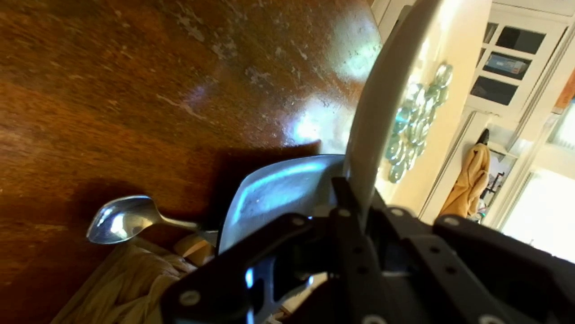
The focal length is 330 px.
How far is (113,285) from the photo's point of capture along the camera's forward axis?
0.230 m

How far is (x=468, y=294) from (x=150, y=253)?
22.4 centimetres

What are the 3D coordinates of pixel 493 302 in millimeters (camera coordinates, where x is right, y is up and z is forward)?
(46, -31, 75)

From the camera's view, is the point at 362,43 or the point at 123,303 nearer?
the point at 123,303

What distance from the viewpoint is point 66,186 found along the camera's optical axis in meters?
0.204

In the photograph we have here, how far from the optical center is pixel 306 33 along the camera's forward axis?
32.3cm

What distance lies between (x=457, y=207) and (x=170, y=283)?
1611 mm

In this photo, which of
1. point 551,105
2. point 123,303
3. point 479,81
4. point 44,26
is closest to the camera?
point 44,26

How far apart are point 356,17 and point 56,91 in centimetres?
31.5

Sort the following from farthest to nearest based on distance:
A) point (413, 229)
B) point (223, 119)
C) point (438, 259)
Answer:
point (223, 119), point (413, 229), point (438, 259)

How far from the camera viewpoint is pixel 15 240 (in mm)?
194

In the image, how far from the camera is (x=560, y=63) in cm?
144.3

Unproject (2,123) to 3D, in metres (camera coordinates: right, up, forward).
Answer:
(-0.144, 0.020, 0.165)

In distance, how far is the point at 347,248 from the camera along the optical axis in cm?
9.8

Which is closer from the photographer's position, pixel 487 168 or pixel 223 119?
pixel 223 119

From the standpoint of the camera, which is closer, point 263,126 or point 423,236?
point 423,236

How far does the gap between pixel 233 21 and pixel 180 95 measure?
0.226 ft

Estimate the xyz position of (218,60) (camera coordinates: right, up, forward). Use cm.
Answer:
(-5.5, 7.9, 25.3)

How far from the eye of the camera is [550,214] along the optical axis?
1698 millimetres

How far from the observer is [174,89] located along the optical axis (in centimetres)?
23.4

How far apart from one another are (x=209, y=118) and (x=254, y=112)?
0.054 m

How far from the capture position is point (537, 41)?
150.3 centimetres

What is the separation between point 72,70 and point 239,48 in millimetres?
123
